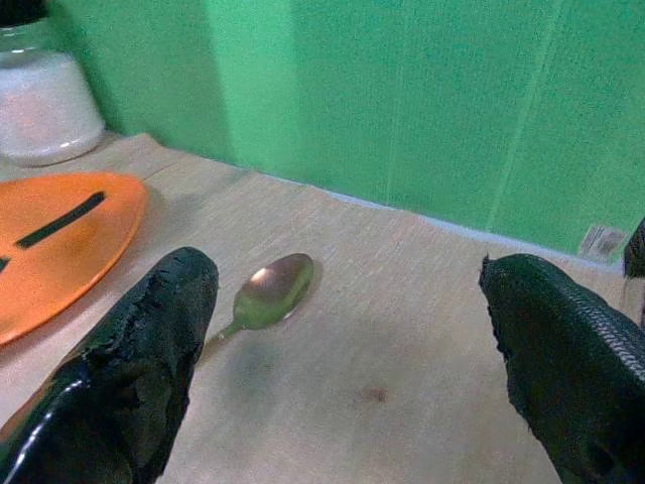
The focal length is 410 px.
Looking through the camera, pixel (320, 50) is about 299 millimeters away.
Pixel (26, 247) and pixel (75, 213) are 46 millimeters apart.
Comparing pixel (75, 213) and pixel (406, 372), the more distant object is pixel (75, 213).
